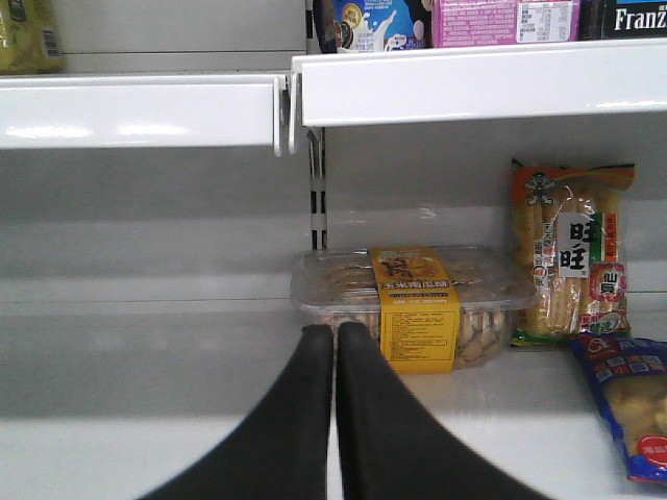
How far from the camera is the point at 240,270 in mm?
636

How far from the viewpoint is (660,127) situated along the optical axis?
0.57 meters

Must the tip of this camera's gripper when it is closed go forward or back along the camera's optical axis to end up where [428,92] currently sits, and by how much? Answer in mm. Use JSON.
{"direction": "forward", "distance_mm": 98}

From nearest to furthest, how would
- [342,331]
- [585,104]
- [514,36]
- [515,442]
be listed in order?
[342,331], [585,104], [514,36], [515,442]

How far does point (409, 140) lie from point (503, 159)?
4.43 inches

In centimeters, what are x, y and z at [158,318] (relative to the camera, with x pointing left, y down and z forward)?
(21.8, 10.7, 64.2)

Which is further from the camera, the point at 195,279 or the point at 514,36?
the point at 195,279

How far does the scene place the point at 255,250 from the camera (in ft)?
2.06

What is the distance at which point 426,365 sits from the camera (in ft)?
1.65

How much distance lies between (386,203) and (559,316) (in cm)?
22.6

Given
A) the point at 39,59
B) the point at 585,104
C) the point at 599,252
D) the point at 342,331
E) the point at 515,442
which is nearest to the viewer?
the point at 342,331

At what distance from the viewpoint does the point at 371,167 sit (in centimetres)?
59.6

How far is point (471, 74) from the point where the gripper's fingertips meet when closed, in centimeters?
15.0

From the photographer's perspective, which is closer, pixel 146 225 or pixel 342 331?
pixel 342 331

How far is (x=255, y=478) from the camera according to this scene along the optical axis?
60 mm

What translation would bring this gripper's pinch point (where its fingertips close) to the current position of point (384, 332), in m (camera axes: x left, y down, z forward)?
(-0.049, 0.064, 0.362)

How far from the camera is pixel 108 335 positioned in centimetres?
60.8

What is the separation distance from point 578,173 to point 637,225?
119 mm

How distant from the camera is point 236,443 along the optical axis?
70 millimetres

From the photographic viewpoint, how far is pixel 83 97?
0.23 meters

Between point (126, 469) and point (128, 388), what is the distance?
0.11m

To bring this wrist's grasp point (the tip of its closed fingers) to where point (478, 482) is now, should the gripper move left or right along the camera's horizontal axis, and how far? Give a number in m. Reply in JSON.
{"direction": "right", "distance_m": 0.017}

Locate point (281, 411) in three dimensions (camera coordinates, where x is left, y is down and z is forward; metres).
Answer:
(0.008, 0.027, 0.078)

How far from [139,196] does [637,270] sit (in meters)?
0.61

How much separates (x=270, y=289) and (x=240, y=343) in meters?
0.09

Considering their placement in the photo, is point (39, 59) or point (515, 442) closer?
point (515, 442)

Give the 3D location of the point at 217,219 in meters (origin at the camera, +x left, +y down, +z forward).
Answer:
(0.139, -0.017, 0.616)
